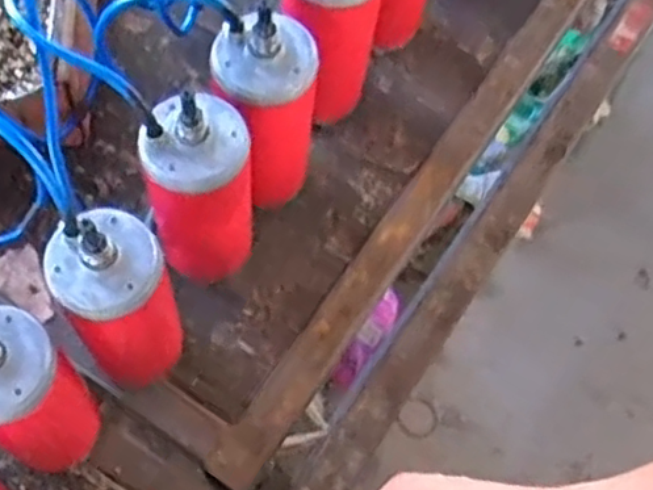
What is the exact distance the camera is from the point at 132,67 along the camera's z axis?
78.0cm

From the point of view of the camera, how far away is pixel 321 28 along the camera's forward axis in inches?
28.89

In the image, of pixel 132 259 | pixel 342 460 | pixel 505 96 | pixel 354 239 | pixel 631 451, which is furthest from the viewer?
pixel 631 451

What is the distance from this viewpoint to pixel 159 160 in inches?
20.58

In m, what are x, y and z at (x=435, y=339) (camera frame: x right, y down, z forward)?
(0.089, 0.079, 0.667)

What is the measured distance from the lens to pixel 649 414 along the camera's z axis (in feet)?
4.892

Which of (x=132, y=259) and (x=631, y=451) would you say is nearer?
(x=132, y=259)

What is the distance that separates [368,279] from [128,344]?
22.0 centimetres

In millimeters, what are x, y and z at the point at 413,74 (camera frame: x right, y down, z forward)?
(78, -158, 766)

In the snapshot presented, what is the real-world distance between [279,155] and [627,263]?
1.106 meters

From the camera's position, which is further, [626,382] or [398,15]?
[626,382]

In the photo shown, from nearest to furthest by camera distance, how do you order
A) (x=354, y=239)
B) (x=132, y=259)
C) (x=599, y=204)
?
1. (x=132, y=259)
2. (x=354, y=239)
3. (x=599, y=204)

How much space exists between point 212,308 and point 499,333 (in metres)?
0.979

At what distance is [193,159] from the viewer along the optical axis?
0.531 m

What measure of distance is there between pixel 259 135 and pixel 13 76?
243 millimetres

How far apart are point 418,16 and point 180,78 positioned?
24.8 cm

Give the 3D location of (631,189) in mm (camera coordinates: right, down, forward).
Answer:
(587, -104, 1641)

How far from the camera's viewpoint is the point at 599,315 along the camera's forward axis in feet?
5.105

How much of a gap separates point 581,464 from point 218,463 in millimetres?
1012

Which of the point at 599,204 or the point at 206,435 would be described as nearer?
the point at 206,435

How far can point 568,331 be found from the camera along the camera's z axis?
154.1 cm

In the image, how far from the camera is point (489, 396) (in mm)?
1482

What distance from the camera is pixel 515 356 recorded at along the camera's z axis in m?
1.518
